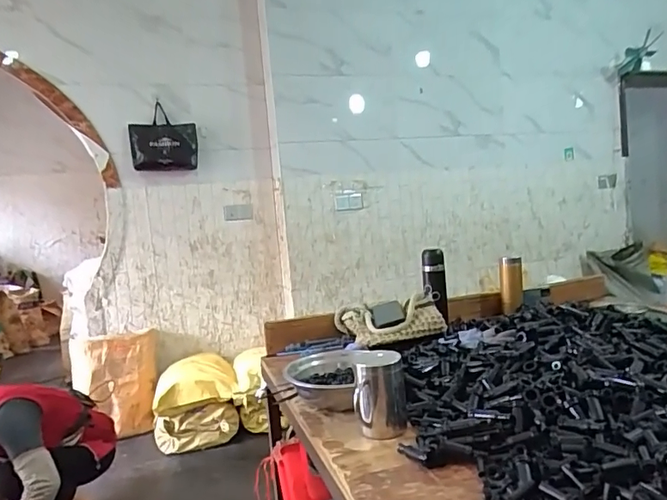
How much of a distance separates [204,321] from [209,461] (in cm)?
83.3

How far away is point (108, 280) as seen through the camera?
2.597 metres

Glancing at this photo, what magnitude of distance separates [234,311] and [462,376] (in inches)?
83.37

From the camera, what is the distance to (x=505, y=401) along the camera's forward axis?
718 millimetres

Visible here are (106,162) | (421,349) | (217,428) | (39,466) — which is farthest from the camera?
(106,162)

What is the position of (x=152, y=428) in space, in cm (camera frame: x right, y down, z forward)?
(-86.0, 84.8, 229.0)

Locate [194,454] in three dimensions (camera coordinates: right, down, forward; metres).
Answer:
(-0.633, 0.931, 2.197)

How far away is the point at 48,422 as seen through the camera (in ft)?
5.429

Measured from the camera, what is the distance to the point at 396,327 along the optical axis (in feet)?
3.780

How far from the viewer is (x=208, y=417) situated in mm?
2255

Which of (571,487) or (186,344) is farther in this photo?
(186,344)

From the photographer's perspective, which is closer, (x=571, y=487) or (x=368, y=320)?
(x=571, y=487)

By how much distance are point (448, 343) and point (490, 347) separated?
0.119 metres

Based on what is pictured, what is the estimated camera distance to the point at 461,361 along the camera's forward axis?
3.199 ft

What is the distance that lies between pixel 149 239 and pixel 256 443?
4.020 ft

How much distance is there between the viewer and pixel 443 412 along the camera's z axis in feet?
2.490

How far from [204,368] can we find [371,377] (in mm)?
1884

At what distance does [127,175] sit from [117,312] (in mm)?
736

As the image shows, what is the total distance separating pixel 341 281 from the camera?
2747mm

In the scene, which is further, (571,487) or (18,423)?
(18,423)

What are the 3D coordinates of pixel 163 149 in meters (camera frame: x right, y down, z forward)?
(-0.881, -0.524, 2.500)

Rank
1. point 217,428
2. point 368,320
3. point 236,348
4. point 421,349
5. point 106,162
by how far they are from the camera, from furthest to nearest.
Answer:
point 236,348 > point 106,162 > point 217,428 > point 368,320 > point 421,349

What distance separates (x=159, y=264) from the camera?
2662 mm
